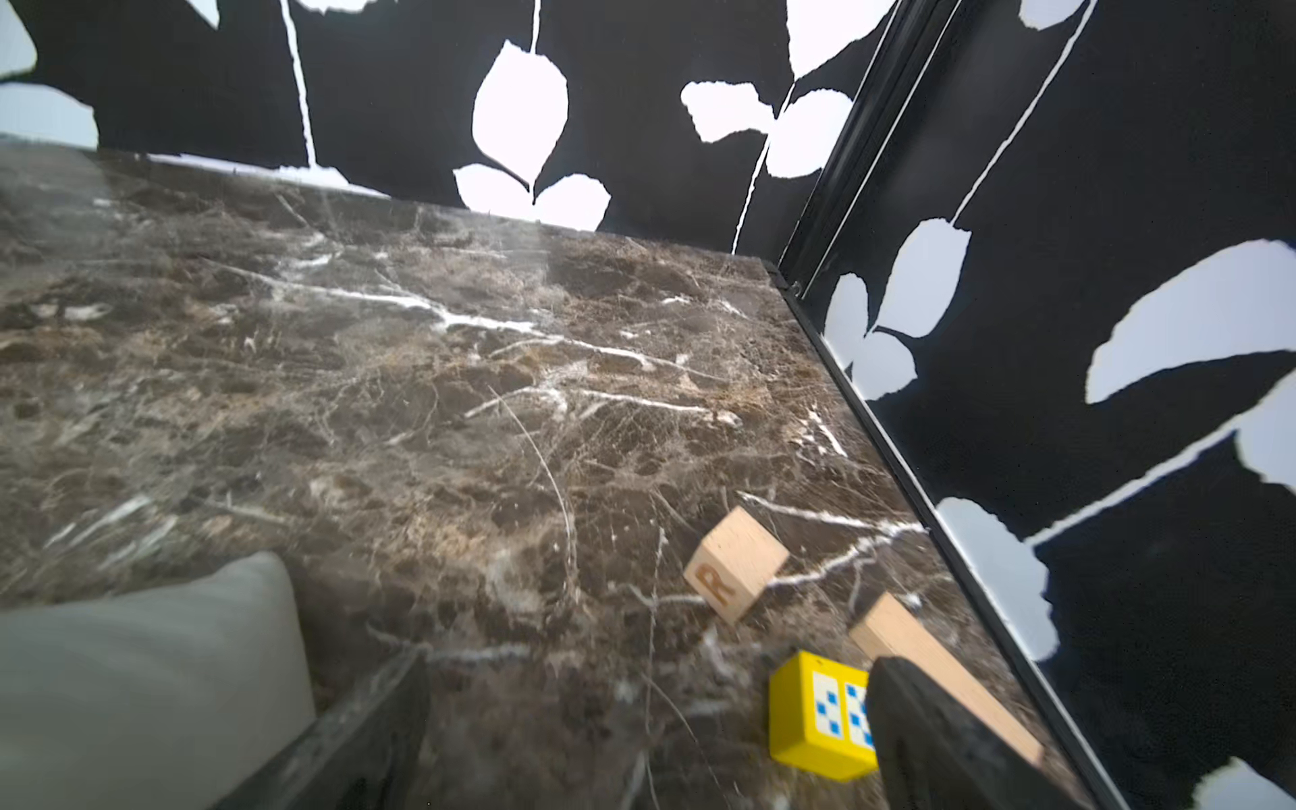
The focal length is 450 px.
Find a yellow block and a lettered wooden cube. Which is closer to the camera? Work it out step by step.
Yellow block: pixel (817, 715), depth: about 16.1 cm
Lettered wooden cube: pixel (736, 571), depth: about 19.1 cm
Depths: 16.1 < 19.1
Closer to the camera: yellow block
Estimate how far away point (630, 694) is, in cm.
17.7
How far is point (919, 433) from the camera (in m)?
0.382
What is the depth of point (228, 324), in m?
0.248
